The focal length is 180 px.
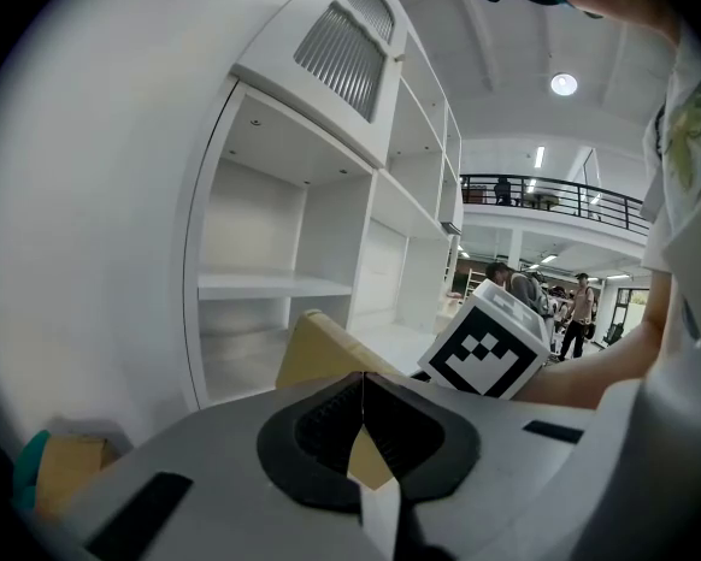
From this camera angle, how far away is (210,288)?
0.177m

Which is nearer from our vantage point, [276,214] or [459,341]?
[459,341]

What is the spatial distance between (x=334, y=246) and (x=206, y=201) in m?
0.268

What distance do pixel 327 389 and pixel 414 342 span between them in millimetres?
782

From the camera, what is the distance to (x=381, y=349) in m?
0.650

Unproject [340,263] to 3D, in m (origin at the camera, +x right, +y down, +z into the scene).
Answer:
(-0.022, -0.037, 0.383)

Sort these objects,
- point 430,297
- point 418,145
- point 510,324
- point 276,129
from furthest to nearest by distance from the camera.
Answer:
point 430,297 > point 418,145 > point 276,129 > point 510,324

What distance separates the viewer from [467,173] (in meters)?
3.892

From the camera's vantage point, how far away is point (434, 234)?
788mm

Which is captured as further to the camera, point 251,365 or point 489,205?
point 489,205

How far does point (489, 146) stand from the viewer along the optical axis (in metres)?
3.398

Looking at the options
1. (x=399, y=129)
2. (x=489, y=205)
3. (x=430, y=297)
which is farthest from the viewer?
(x=489, y=205)

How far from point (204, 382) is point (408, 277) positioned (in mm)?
983

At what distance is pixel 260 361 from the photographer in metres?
0.431

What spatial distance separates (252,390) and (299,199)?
1.594 ft

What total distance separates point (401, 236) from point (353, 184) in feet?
2.147

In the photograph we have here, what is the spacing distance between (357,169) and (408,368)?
57.3 centimetres

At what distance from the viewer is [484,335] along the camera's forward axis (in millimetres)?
93

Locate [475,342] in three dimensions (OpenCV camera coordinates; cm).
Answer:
(7.8, 3.9, 9.6)

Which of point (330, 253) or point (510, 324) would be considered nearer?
point (510, 324)

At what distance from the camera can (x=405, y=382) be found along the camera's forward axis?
90 mm

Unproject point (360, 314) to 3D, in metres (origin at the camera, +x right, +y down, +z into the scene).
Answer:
(0.045, 0.152, 0.794)

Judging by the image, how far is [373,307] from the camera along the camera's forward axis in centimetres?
87.4
